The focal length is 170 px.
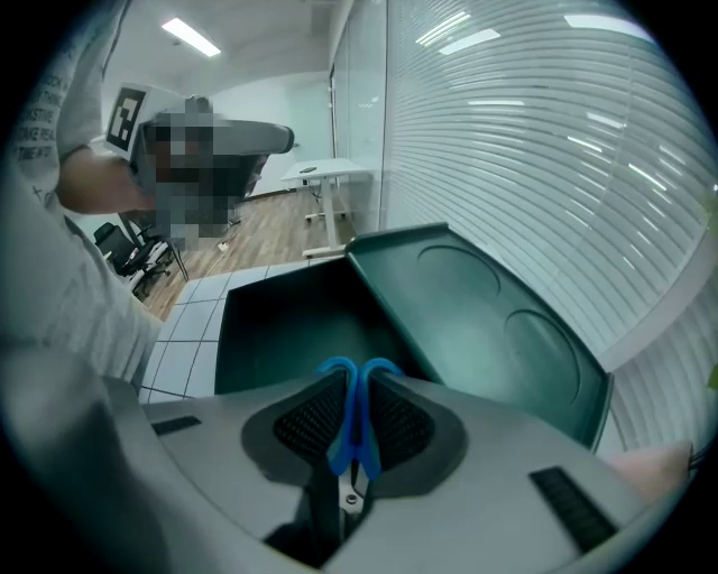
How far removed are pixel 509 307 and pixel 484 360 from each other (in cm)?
6.2

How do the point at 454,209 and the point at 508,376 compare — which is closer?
the point at 508,376

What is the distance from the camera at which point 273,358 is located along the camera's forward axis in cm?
14.9

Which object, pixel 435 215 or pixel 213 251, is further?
pixel 213 251

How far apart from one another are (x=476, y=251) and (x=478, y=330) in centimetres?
10.4

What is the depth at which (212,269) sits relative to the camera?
1496mm

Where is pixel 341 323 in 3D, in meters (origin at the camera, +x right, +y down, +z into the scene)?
(-0.022, 0.038, 0.177)

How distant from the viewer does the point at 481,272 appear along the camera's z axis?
14.3cm

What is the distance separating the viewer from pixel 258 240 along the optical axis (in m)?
1.842

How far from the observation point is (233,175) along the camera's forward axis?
12.5cm

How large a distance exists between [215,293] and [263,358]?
0.153m

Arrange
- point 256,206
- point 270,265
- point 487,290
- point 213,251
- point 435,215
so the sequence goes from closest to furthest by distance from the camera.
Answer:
point 487,290 → point 435,215 → point 270,265 → point 213,251 → point 256,206

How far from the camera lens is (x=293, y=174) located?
1.053m

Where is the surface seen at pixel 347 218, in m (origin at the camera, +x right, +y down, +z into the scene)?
(-0.197, -0.934, 2.152)

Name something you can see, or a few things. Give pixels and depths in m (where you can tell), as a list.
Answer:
- scissors (352, 409)
- dark container (287, 325): 0.173 m

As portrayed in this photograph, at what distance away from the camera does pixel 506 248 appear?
30.0 centimetres

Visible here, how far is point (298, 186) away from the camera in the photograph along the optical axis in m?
3.063
